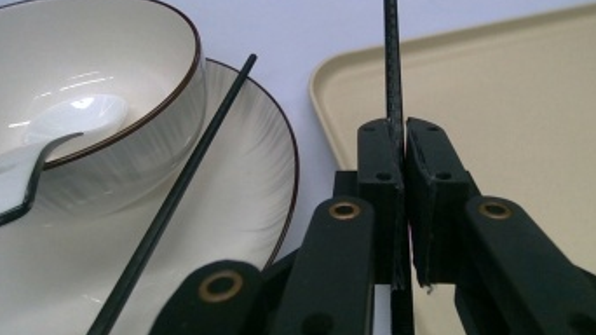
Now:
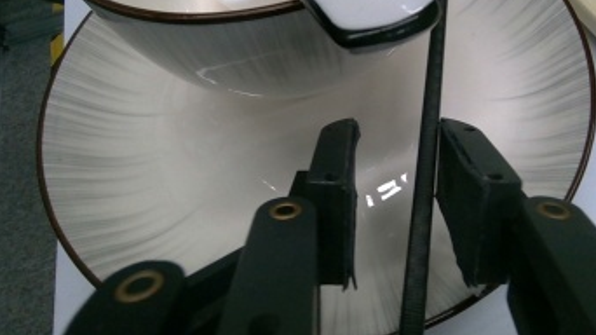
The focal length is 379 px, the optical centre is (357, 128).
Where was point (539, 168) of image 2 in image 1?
hidden
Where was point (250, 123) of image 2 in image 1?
[38, 241]
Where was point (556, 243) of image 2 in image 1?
on the gripper
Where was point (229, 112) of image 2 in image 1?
[23, 230]
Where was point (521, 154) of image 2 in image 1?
hidden
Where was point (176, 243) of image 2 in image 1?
out of view
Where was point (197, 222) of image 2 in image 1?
out of view
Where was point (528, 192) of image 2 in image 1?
hidden
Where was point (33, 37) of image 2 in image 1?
out of view
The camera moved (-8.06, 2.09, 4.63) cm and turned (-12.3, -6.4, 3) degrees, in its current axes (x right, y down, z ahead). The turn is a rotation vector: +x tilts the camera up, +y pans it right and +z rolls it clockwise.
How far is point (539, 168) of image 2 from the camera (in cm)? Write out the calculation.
In image 1: hidden, so can't triangulate
Depth ≈ 11.2 cm
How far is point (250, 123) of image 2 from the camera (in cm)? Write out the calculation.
In image 1: (38, 241)
Lens distortion: small
With the camera's turn undone = (38, 241) rotated by (12.3, 6.4, -3) degrees = (119, 165)
Shift in x = 119 − 250 = -131 px
Pixels from centre = 119 − 357 = -238 px
Depth = (focal length × move right − pixels from centre × move ahead) / shift = (379 × (-8.06) − (-238) × 4.63) / (-131) = (-3054.74 − (-1101.94)) / (-131) = -1952.8 / (-131) = 14.9 cm
